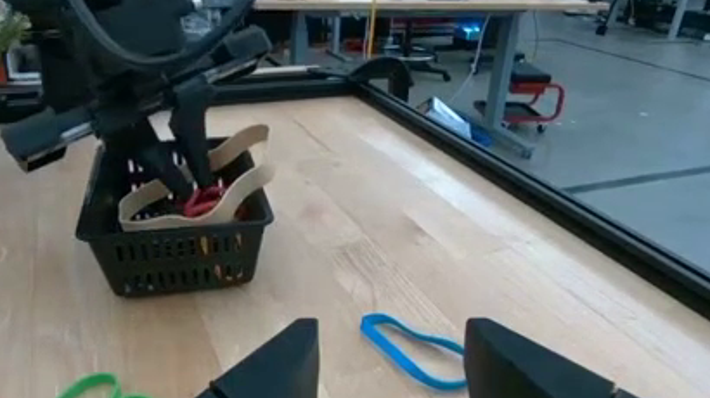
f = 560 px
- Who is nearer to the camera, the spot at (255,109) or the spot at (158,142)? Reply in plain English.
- Looking at the spot at (255,109) and the spot at (158,142), what sits nearer the lens is the spot at (158,142).
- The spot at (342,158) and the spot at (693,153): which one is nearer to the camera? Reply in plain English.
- For the spot at (342,158) versus the spot at (693,153), closer to the camera is the spot at (342,158).
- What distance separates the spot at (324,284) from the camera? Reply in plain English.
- Relative to the camera, the spot at (324,284) sits at a depth of 37.4cm.
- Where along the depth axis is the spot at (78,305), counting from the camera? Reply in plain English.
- The spot at (78,305) lies at roughly 33.6cm from the camera.
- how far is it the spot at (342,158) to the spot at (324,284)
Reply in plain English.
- The estimated distance from the spot at (324,284) to the spot at (342,158) is 23.3cm.
